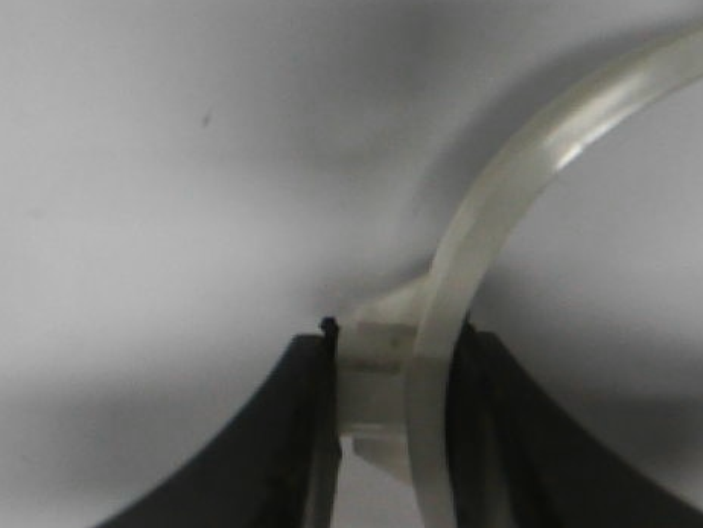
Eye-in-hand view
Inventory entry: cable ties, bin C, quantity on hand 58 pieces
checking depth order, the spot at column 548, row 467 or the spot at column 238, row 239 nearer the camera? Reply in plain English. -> Weighing the spot at column 548, row 467 against the spot at column 238, row 239 for camera distance, the nearer is the spot at column 548, row 467.
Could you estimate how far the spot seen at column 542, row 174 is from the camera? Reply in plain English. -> The spot seen at column 542, row 174 sits 114 mm from the camera.
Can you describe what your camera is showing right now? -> A blurry close-up shows dark gripper fingers around a pale, curved plastic-looking object, against a plain grey surface.
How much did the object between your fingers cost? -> I can't tell its price from the photo.
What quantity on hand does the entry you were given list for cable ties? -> 58 pieces
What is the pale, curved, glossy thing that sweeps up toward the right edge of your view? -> A curved, off-white strip or tube
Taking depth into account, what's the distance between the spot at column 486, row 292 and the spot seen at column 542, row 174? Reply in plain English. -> The real-world distance between the spot at column 486, row 292 and the spot seen at column 542, row 174 is approximately 36 mm.
